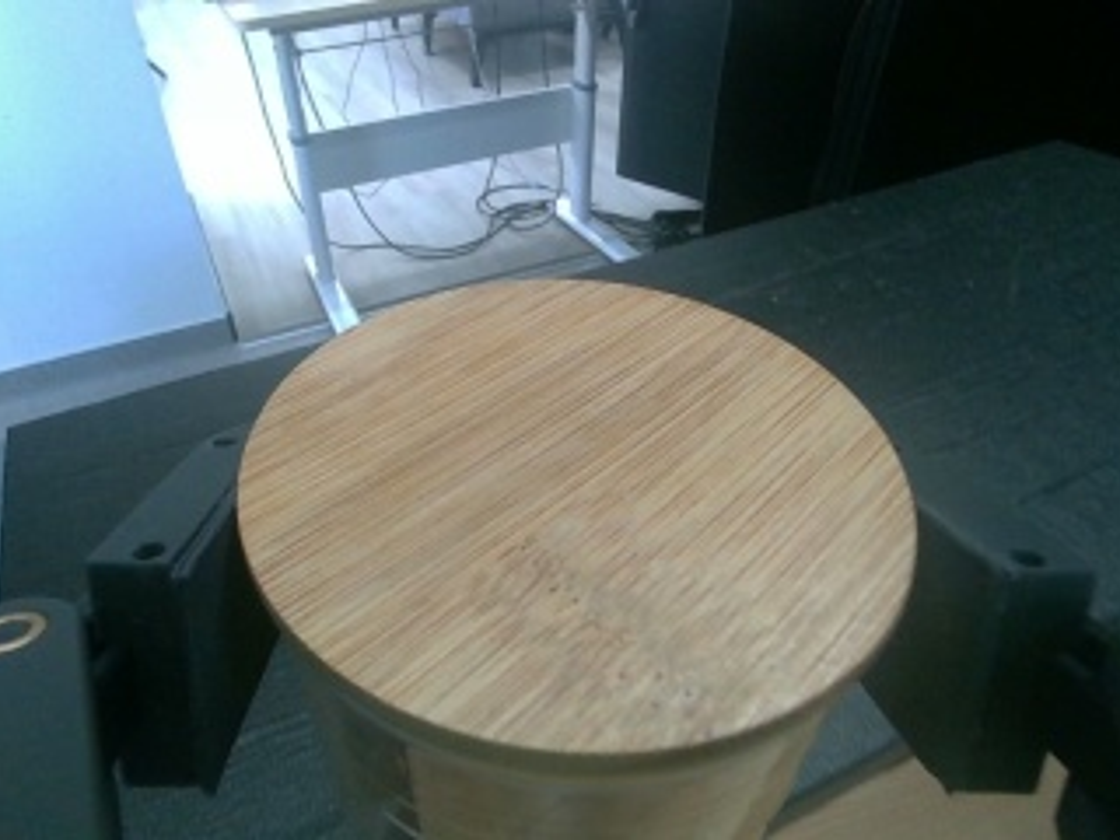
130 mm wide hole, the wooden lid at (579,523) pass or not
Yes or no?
yes
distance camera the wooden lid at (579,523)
60 mm
